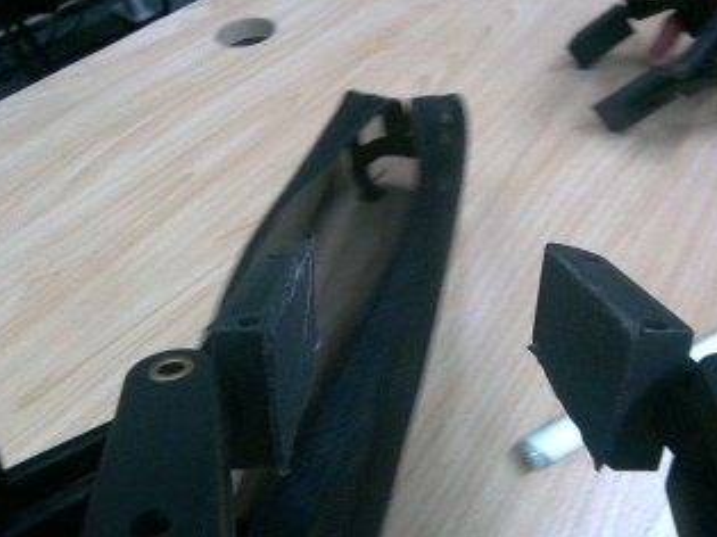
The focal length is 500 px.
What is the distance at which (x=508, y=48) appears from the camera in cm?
36.3

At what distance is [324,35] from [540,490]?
36.0 cm

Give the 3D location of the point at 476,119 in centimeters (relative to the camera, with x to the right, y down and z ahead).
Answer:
(7.7, -9.6, 31.5)

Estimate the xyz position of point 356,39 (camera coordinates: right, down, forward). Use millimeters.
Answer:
(-1, -181, 389)

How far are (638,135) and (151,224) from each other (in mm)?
292

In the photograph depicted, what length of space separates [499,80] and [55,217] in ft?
0.969

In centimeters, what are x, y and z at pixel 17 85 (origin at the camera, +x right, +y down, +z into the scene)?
(-102.6, -55.3, 152.7)

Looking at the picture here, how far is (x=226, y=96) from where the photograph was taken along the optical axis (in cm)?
35.5

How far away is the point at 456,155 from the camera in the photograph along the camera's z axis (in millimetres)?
197

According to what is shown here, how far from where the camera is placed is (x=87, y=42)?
5.408 feet

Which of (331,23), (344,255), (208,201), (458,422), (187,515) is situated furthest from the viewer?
(331,23)

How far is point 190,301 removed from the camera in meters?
0.248

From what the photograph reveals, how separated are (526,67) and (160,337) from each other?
0.298m

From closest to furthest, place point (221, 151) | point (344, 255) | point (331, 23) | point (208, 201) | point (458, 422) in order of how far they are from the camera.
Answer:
point (458, 422) < point (344, 255) < point (208, 201) < point (221, 151) < point (331, 23)

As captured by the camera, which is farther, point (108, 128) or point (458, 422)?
point (108, 128)

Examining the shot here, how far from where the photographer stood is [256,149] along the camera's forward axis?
0.317 m

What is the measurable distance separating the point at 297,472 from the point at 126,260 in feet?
0.618

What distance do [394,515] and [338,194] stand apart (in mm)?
162

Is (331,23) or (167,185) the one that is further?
(331,23)

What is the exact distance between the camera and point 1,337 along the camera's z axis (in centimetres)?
24.5

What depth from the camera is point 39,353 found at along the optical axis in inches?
9.34

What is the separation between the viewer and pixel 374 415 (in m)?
0.132
